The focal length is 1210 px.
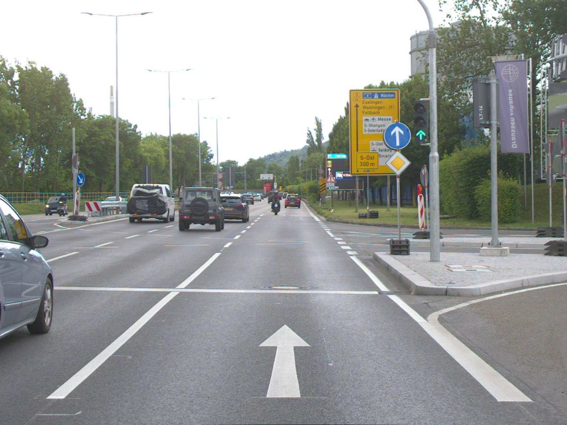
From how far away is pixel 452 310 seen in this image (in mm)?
16126

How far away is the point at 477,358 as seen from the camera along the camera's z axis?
1143 cm

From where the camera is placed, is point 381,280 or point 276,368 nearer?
point 276,368

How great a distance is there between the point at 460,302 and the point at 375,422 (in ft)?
30.5

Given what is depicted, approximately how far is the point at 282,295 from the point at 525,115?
35128 millimetres

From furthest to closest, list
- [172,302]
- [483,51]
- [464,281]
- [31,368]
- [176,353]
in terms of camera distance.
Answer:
[483,51] > [464,281] > [172,302] > [176,353] > [31,368]

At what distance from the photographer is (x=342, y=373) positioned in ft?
34.2

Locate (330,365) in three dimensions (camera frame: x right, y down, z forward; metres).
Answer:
(0.42, 1.37, 10.91)

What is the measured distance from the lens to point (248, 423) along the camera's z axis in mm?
8181

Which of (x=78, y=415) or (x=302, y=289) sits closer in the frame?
(x=78, y=415)

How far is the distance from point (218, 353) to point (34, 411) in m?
3.17

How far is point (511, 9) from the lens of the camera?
220 ft

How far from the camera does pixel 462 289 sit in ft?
59.3

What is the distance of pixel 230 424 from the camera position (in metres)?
8.16

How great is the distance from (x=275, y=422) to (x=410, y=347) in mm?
4154

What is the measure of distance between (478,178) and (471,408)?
47.2 meters

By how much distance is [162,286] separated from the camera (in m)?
19.7

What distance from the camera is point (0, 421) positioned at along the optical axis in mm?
8135

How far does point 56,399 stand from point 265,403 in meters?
1.54

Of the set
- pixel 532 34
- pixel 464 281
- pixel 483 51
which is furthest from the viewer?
pixel 483 51

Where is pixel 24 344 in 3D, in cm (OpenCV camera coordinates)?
(-261, 132, 1227)

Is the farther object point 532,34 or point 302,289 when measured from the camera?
point 532,34

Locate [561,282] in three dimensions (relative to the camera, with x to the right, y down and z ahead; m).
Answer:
(4.79, 1.20, 20.89)
